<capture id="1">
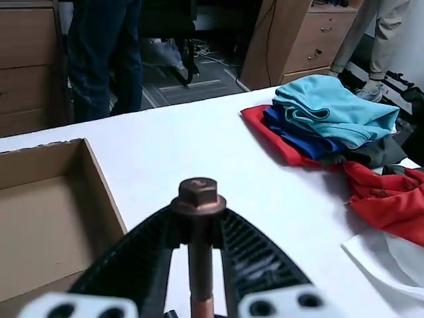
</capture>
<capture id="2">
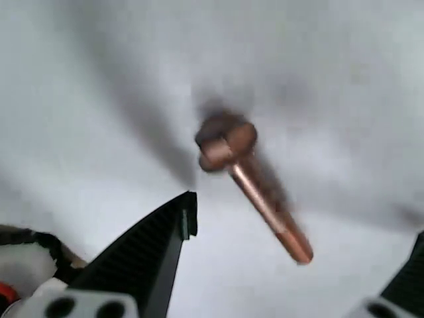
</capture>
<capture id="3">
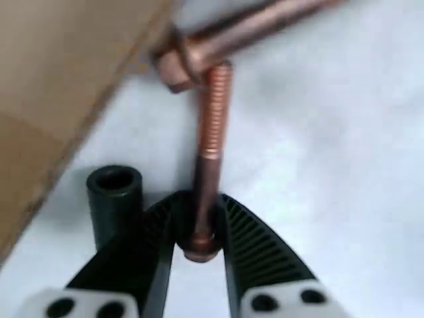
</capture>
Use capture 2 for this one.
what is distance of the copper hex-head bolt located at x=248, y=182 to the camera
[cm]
About 12.0 centimetres
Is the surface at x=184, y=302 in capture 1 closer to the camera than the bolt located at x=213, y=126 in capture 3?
No
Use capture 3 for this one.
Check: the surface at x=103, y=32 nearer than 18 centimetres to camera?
Yes
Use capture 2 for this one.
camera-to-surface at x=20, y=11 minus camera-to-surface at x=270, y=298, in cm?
About -7.9 centimetres
